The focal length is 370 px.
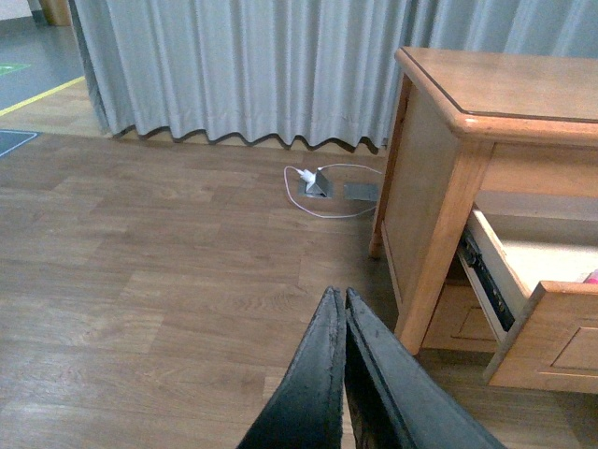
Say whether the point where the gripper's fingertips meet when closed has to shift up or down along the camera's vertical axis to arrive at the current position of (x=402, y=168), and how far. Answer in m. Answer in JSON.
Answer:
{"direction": "up", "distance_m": 0.137}

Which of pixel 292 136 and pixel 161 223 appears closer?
pixel 161 223

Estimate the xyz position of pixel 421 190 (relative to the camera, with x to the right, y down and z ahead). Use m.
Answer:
(0.186, -0.059, 0.560)

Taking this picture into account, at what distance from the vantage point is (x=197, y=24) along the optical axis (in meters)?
1.302

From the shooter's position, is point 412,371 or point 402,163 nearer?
point 412,371

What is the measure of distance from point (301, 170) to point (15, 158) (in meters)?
1.083

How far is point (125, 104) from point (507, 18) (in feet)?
4.756

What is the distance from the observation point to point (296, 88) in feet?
4.705

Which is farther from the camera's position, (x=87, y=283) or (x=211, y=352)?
(x=87, y=283)

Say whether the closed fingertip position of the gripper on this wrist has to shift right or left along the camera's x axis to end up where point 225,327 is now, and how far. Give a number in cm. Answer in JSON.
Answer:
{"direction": "left", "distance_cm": 16.6}

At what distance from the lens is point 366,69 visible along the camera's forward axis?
1.386 m

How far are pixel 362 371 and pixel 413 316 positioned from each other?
0.538 meters

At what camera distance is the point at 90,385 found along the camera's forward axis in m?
0.673

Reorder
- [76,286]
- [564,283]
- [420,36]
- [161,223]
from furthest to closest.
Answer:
1. [420,36]
2. [161,223]
3. [76,286]
4. [564,283]

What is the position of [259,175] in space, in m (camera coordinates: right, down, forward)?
(-0.142, -0.198, 1.356)

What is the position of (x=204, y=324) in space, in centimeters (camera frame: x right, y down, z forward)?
(-20.4, 20.4, 80.4)

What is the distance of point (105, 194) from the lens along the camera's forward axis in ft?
3.969

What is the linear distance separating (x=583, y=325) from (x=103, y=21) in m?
1.616

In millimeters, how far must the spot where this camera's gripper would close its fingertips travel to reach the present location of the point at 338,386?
38

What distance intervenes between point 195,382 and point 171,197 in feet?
2.241

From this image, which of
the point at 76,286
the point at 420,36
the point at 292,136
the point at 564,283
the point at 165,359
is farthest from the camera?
the point at 292,136

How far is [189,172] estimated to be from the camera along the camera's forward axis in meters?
1.353

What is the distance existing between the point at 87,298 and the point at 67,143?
37.57 inches

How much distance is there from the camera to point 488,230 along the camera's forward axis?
1.442ft

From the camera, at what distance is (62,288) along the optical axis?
87.2cm

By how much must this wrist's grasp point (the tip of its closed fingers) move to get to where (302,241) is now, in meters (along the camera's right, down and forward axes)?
(0.001, 0.015, 0.945)

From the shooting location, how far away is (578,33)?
1.239 meters
